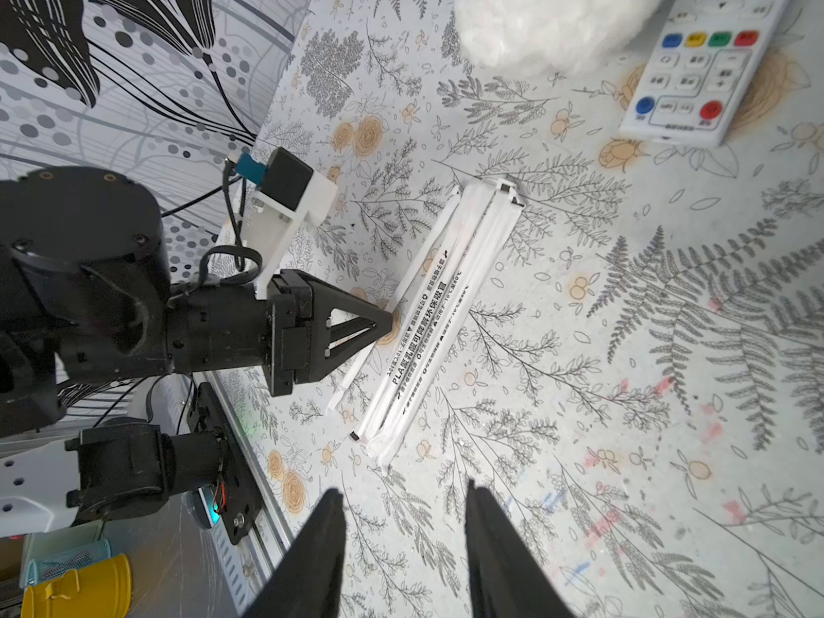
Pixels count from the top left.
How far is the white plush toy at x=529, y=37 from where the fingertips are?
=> 22.6 cm.
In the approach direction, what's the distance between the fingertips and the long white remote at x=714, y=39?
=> 15.4 cm.
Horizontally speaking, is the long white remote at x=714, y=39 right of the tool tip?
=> Yes.
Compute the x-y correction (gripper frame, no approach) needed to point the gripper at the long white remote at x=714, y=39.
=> Right: 15.6 cm; up: 12.4 cm.
